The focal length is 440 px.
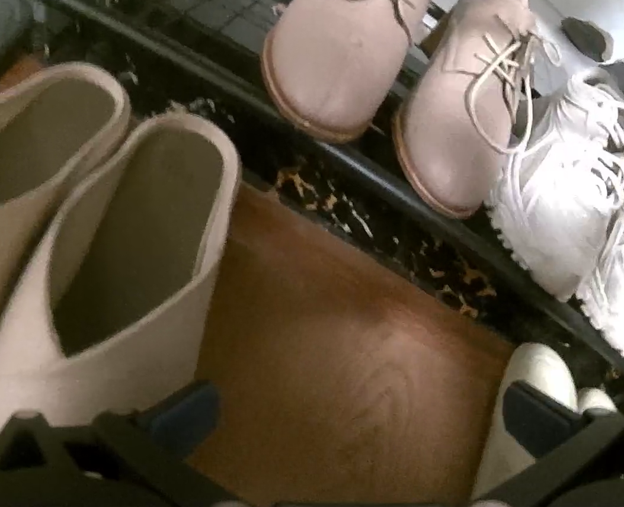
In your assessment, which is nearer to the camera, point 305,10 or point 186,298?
point 186,298

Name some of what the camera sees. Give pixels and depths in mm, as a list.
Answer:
- white shoe (541, 366): 288 mm
- black rack shelf (213, 79): 220 mm

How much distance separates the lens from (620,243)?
0.949 ft

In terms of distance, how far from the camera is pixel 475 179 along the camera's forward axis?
248 millimetres

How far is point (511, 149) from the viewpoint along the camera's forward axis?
0.831 ft

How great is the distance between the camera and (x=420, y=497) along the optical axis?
0.722ft

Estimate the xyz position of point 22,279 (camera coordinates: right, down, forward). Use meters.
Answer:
(-0.108, 0.008, 0.137)

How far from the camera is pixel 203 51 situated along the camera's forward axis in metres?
0.294

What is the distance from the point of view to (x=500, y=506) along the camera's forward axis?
5.5 centimetres

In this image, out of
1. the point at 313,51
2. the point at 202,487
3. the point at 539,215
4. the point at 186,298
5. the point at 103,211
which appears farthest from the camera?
the point at 539,215

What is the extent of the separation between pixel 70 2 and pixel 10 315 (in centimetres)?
18.2

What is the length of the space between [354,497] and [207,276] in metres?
0.138

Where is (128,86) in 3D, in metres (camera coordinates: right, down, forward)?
(-0.120, -0.108, 0.252)

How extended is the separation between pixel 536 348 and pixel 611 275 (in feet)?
0.273

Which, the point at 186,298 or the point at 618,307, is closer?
the point at 186,298

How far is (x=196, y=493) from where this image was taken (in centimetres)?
6.3

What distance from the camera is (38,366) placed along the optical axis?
0.389ft

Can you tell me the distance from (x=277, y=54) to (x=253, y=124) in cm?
6.5
